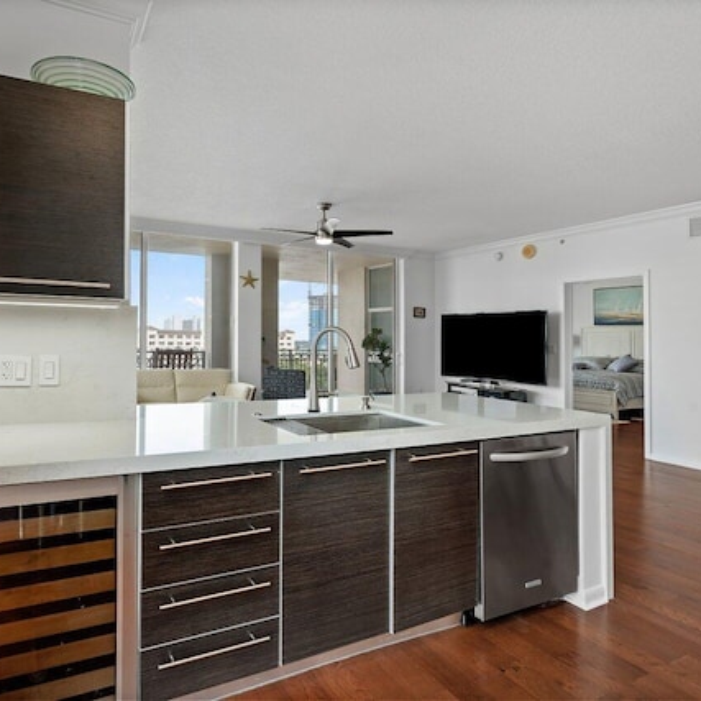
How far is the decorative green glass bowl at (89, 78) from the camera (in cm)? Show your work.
Opposite edges: (31, 67), (136, 88)
True size: about 35.7 cm
Apparent size = sqrt((136 - 31)^2 + (88 - 67)^2) = 107 px
Focal length: about 540 px
Depth = focal length * true size / apparent size = 540 * 35.7 / 107 = 180.2 cm
